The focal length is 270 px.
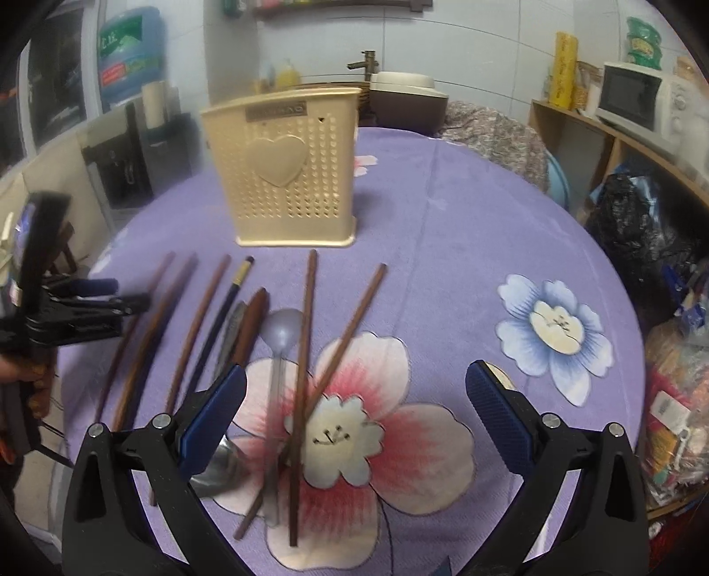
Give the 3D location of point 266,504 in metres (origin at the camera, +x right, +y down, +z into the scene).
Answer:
(-0.052, 0.127, 0.114)

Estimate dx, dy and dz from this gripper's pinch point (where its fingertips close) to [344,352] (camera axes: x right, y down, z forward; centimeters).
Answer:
(-0.9, 1.1, 6.4)

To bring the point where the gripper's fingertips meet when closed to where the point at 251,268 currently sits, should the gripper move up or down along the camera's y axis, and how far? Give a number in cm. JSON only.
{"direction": "up", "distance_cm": 5.4}

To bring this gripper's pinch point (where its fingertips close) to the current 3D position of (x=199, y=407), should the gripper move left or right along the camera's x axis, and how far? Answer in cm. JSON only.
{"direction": "left", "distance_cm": 5.2}

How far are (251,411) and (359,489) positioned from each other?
8.5cm

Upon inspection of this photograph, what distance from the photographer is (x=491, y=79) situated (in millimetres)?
823

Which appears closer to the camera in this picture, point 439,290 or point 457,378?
point 457,378

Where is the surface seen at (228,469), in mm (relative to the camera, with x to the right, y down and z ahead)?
(-73, 106, 118)

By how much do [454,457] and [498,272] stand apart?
0.187m

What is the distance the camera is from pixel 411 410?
0.528 ft

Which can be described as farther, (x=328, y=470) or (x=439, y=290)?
(x=439, y=290)

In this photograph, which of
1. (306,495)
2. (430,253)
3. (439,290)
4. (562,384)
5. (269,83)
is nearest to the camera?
(306,495)

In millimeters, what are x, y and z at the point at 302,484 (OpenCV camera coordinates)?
(-31, 115, 126)

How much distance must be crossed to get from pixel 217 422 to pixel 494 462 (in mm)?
158

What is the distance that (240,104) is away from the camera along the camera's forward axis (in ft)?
0.568

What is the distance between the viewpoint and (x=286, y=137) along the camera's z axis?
0.647 feet

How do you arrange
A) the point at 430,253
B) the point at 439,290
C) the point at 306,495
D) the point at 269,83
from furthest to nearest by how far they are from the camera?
1. the point at 269,83
2. the point at 430,253
3. the point at 439,290
4. the point at 306,495

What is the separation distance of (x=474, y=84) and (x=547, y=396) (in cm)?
124.9

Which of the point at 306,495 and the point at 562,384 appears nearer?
the point at 306,495

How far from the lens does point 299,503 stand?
117 mm

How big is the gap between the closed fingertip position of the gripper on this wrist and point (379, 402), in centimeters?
5.5

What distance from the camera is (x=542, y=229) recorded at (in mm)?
314

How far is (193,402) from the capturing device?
7.4 centimetres

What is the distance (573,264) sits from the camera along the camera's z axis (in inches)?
10.31

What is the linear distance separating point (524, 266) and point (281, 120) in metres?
0.281

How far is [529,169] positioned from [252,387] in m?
0.908

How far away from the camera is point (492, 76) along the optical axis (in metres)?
0.809
